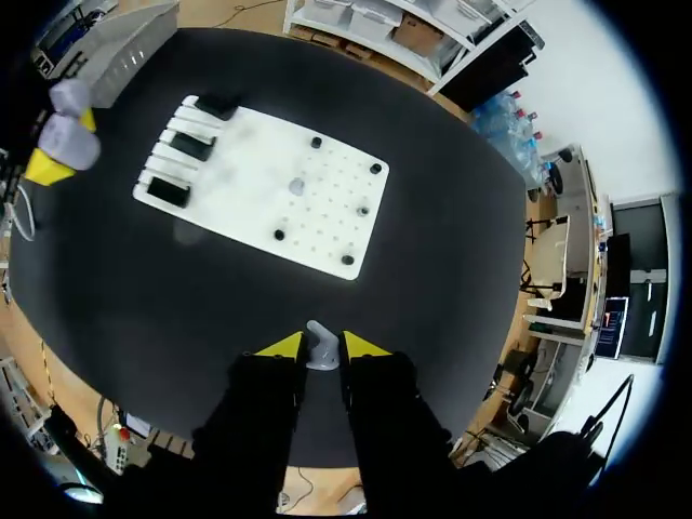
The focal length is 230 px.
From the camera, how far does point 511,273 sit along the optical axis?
0.36 m

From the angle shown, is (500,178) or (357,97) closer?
(357,97)

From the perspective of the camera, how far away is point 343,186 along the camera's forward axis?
0.26 m

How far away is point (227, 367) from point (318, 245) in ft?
0.60

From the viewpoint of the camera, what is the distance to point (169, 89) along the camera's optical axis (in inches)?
8.13

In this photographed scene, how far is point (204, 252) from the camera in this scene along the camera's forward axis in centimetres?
22.7

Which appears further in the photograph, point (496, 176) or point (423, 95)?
point (496, 176)

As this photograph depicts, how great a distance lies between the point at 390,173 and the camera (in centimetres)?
28.6

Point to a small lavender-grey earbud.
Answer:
(321, 346)

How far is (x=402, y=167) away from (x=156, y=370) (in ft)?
1.43

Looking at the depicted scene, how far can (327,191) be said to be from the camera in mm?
258

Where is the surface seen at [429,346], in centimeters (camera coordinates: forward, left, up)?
(29.8, -14.5, -14.0)

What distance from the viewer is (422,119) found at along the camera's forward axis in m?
0.31

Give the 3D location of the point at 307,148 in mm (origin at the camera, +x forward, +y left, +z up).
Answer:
(253, 29, 124)

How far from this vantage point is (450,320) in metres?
0.31

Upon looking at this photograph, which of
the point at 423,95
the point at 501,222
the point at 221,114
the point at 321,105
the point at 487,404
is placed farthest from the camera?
the point at 487,404

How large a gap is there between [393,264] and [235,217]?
0.644 ft

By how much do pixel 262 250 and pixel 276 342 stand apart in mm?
107
